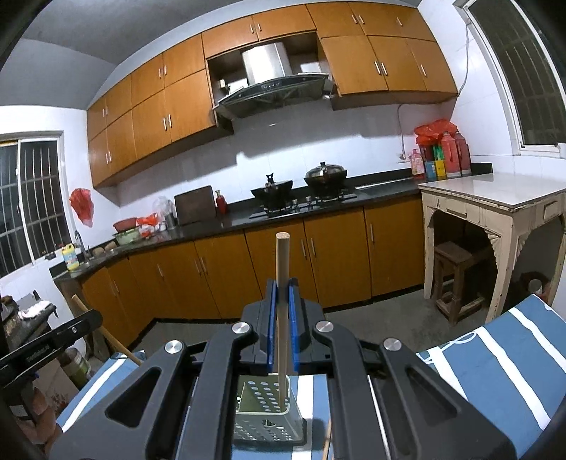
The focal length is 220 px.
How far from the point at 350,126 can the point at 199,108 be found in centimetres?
125.2

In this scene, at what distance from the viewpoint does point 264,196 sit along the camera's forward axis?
1521 mm

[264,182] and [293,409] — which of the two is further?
[264,182]

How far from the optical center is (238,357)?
65 mm

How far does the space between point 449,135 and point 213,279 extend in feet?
7.075

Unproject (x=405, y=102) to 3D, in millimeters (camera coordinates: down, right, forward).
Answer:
(-1149, 1107, 1493)

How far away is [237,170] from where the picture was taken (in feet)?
6.123

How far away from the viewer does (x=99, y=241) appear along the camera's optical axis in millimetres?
1722

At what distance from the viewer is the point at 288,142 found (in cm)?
176.3

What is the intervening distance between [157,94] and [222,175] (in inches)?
39.43

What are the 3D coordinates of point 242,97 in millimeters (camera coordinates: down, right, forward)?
(-924, -279, 1308)

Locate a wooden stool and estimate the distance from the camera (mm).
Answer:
[456,280], 860 mm

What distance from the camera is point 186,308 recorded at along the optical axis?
5.343ft

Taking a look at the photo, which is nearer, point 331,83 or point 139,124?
point 331,83

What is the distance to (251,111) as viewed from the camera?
1643mm

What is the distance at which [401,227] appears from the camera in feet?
4.151

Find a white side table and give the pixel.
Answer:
(495, 198)

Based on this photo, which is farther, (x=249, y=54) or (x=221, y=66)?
(x=221, y=66)

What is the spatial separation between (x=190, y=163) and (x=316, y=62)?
1526 millimetres
